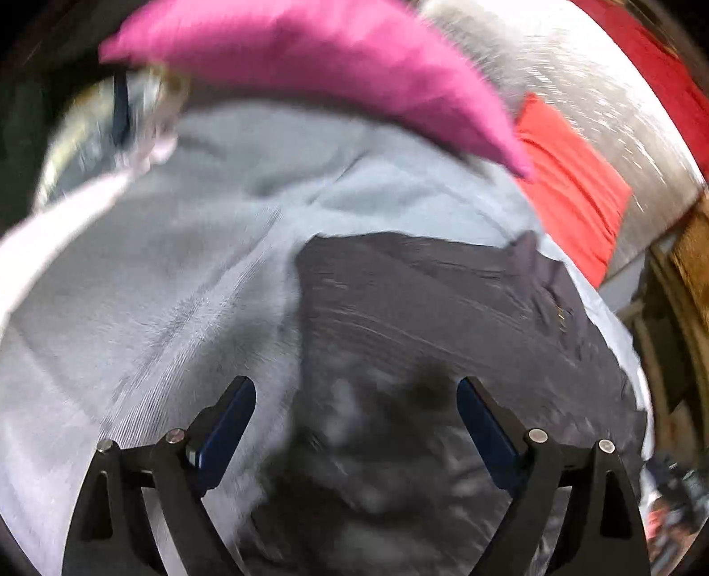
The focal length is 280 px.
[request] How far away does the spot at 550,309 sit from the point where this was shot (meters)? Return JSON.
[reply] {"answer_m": 0.218}
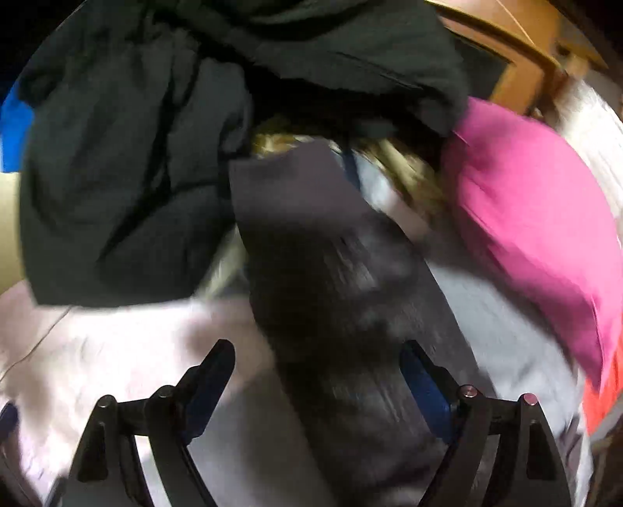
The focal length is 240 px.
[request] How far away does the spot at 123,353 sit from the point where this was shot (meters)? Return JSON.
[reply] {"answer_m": 0.105}
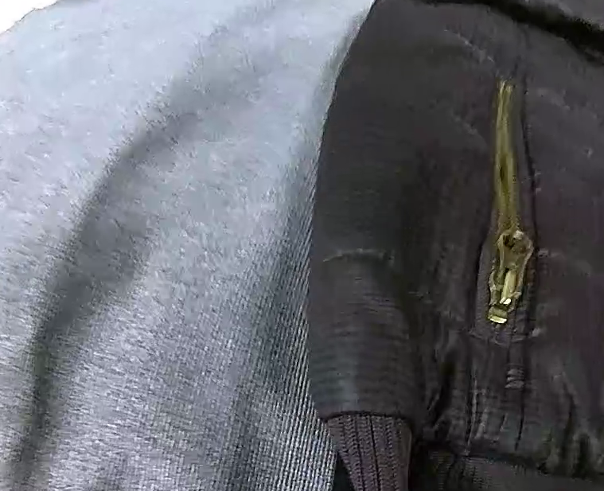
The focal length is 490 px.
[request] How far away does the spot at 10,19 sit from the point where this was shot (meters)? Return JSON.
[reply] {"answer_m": 0.243}
